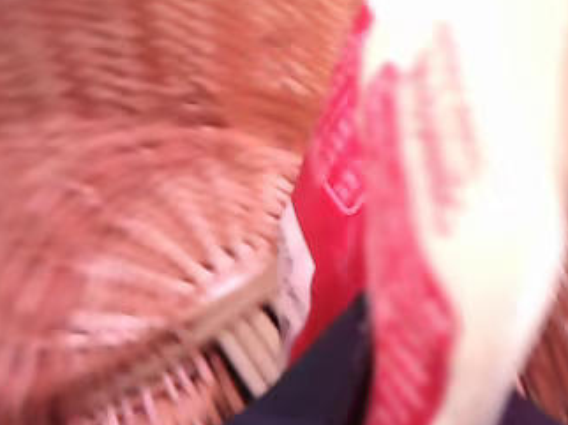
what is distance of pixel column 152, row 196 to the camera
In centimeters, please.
The estimated depth of pixel column 152, row 196 from the camera is 26.2 cm.
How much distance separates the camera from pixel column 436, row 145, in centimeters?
Pixel column 436, row 145 sits 7.7 cm from the camera.
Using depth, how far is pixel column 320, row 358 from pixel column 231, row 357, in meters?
As the crow flies, pixel column 320, row 358 to pixel column 231, row 357 is 0.133 m.
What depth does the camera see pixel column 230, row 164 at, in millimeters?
In camera coordinates, pixel column 230, row 164 has a depth of 269 mm.
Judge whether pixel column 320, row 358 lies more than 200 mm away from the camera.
Nope
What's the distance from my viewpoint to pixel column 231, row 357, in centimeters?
The estimated depth of pixel column 231, row 357 from the camera is 23.7 cm.
